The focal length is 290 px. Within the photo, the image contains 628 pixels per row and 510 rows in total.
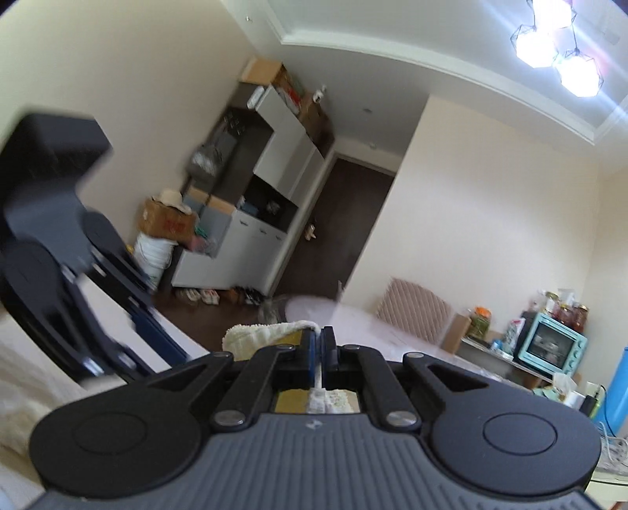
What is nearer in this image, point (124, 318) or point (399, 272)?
point (124, 318)

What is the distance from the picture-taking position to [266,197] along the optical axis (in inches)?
129.67

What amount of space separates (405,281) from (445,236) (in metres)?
0.406

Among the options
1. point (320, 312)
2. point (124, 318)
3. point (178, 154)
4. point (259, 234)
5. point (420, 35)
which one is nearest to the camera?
point (124, 318)

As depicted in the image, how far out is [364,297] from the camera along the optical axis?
1.837 meters

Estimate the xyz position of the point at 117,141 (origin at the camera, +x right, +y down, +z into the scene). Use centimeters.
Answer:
(-131.8, -81.7, 146.2)

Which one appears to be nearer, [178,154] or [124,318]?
[124,318]

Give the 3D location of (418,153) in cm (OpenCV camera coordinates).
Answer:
(70.5, -77.2, 182.4)

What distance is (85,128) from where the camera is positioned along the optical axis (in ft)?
0.437

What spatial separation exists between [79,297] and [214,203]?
8.425 feet

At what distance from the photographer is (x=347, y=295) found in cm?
187.9

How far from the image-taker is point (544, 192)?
1.499 meters

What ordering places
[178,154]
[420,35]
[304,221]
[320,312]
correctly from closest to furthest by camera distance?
[320,312] → [420,35] → [178,154] → [304,221]

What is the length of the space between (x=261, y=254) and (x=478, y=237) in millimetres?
2260

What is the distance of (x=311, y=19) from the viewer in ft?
5.504

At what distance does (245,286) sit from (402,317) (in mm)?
2015

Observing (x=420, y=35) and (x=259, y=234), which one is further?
(x=259, y=234)

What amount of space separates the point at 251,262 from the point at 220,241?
64.0 cm

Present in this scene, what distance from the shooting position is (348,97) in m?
2.431

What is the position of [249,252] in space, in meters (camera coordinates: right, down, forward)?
(-0.696, -0.130, 2.948)

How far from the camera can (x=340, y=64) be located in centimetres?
195.5

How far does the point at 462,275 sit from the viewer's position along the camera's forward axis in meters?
1.651

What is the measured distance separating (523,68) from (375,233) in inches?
61.82
